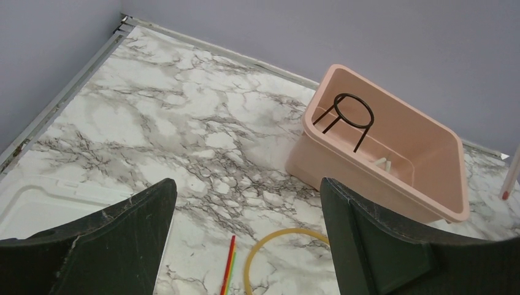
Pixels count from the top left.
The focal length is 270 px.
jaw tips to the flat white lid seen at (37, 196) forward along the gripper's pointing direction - 97 millimetres
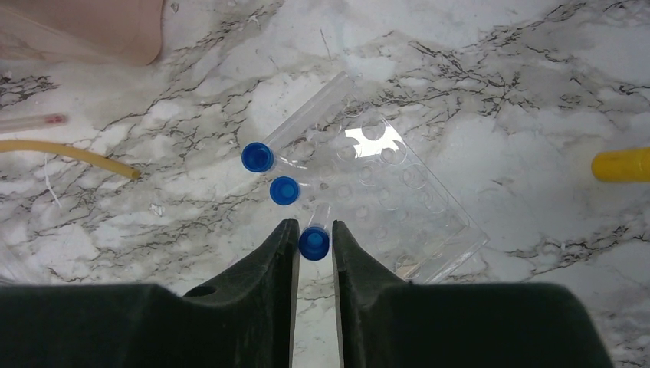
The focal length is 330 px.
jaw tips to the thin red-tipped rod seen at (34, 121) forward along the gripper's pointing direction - 109 millimetres
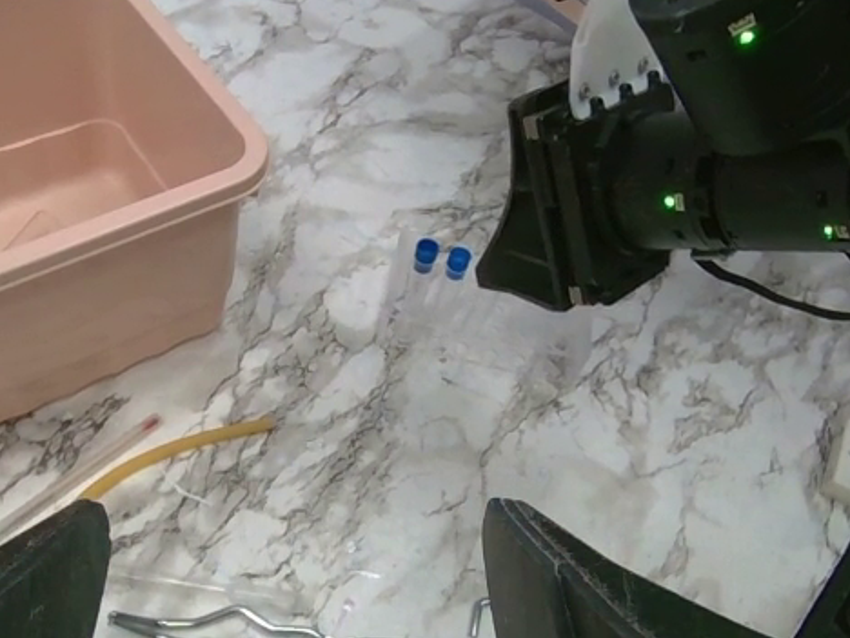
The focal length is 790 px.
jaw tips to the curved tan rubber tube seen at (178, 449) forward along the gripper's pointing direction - 202 millimetres
